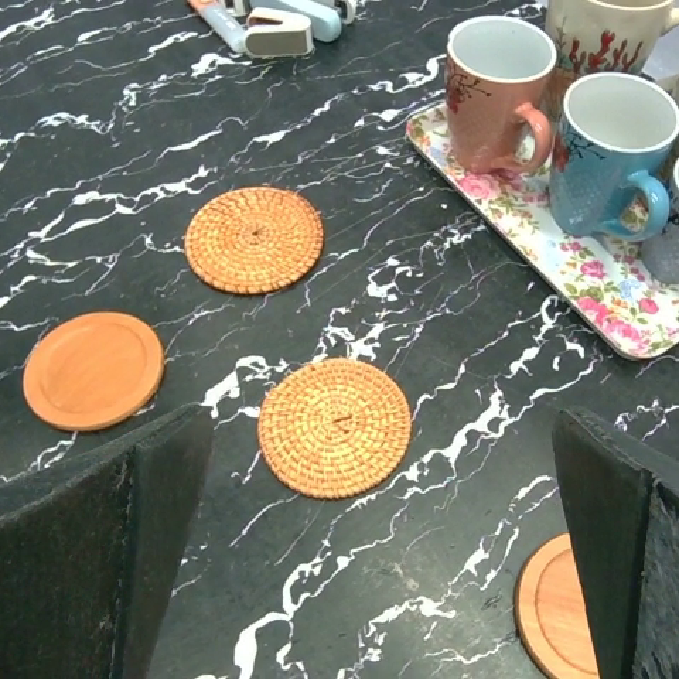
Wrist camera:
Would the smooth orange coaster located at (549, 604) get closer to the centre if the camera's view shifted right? yes
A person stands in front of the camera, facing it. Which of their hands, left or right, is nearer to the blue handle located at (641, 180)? left
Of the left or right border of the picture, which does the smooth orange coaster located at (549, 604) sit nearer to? right
